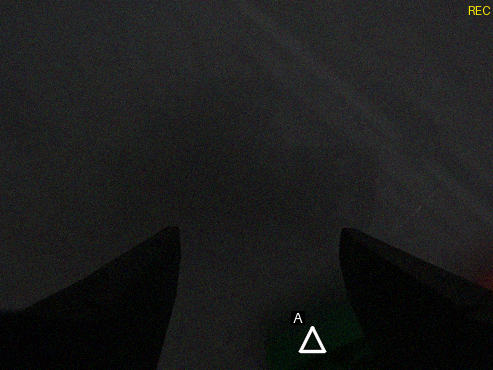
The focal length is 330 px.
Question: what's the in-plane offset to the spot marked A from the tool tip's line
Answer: Right by 22 mm, then down by 47 mm

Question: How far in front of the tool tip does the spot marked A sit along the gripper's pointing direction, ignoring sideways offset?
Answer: 6 mm

